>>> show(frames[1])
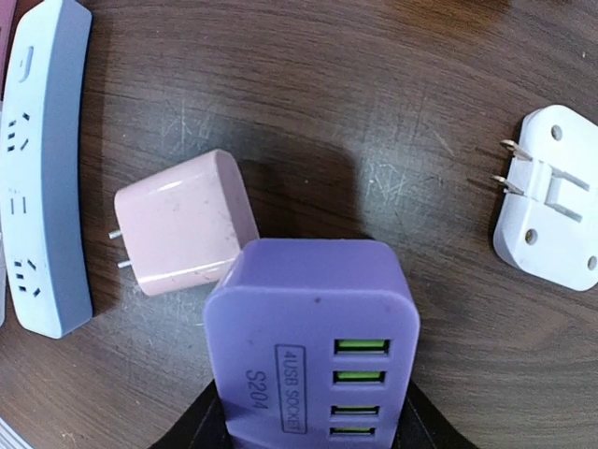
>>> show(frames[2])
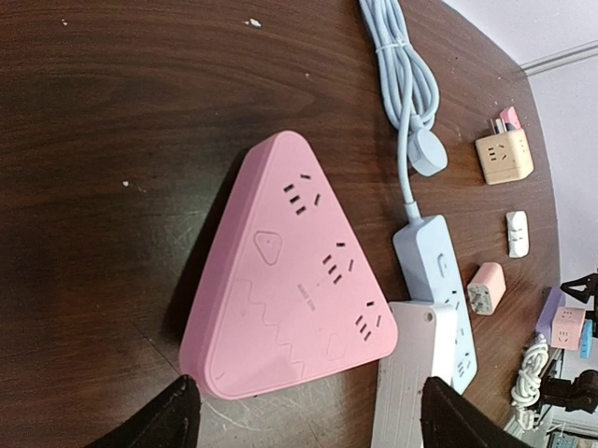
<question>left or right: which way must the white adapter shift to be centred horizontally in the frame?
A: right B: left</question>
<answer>B</answer>
